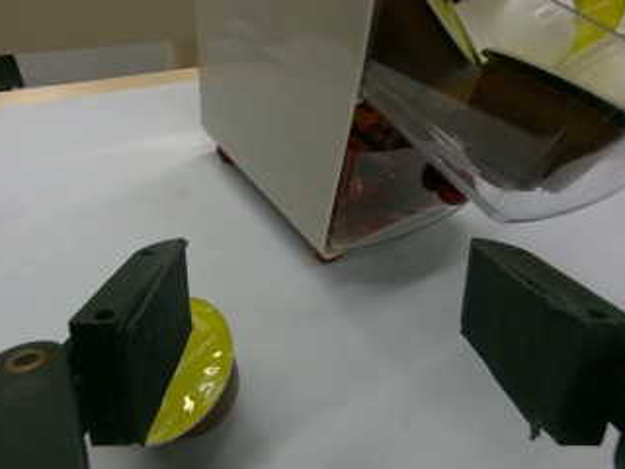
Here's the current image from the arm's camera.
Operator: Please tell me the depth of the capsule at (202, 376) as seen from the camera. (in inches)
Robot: 5.5
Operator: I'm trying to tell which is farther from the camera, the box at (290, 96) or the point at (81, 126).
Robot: point at (81, 126)
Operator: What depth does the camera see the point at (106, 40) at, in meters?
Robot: 1.456
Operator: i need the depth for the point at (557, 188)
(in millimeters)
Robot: 133
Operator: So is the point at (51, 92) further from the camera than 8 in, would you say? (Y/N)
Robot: Y
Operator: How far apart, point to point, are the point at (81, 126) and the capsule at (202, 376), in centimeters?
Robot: 28.4
